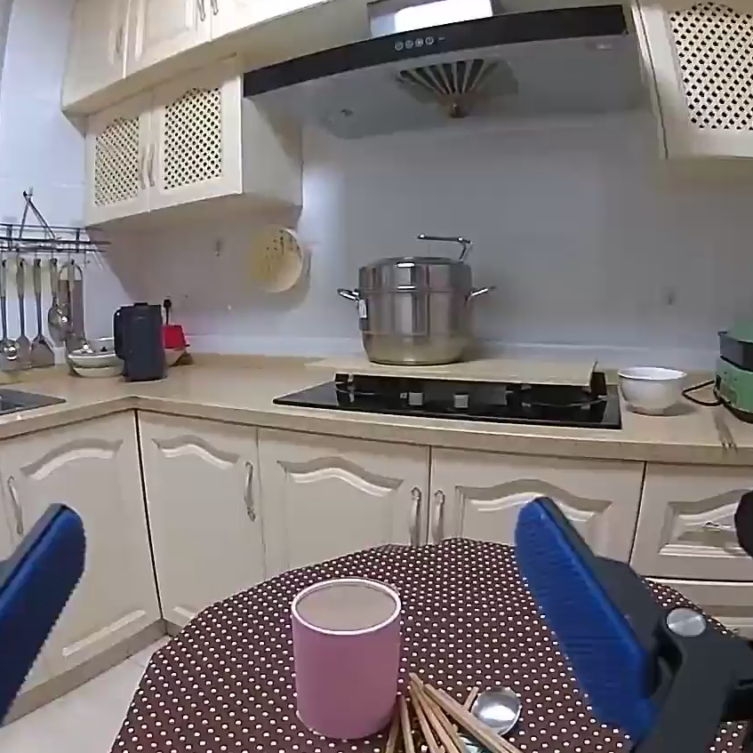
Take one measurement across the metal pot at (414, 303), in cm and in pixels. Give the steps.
Physical size: about 28.0 cm
Edge pixels: (362, 334), (471, 282)
Size in pixels = sqrt((471 - 362)^2 + (334 - 282)^2) = 121 px
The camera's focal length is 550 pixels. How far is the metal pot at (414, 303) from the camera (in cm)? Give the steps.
Depth = focal length * physical size / size in pixels = 550 * 28.0 / 121 = 127.3 cm
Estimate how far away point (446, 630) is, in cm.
47.6
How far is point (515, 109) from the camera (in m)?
1.311
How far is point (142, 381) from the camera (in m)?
1.607
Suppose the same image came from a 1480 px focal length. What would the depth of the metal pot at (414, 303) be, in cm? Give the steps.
Depth = focal length * physical size / size in pixels = 1480 * 28.0 / 121 = 342.5 cm
